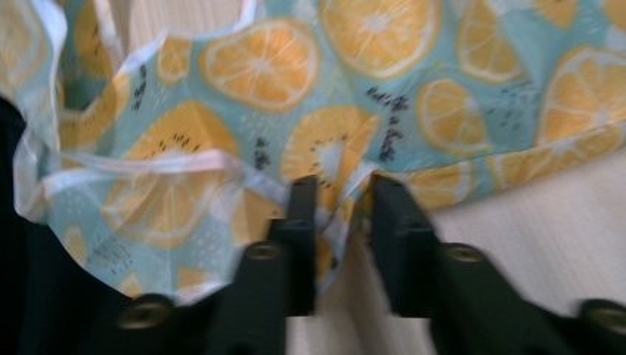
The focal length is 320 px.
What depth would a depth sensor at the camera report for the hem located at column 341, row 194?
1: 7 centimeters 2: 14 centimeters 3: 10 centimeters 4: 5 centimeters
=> 3: 10 centimeters
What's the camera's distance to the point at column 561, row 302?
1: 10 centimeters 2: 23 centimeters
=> 1: 10 centimeters
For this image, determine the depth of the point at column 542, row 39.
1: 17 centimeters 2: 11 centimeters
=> 2: 11 centimeters
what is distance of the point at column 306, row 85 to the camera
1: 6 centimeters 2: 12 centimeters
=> 2: 12 centimeters
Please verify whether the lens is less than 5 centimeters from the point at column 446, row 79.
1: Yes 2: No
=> 2: No
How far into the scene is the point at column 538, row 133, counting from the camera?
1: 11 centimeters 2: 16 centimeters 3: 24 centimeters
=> 1: 11 centimeters
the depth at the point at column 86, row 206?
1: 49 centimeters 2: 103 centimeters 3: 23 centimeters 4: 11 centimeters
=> 4: 11 centimeters
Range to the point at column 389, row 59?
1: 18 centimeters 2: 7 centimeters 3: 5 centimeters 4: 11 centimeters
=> 4: 11 centimeters
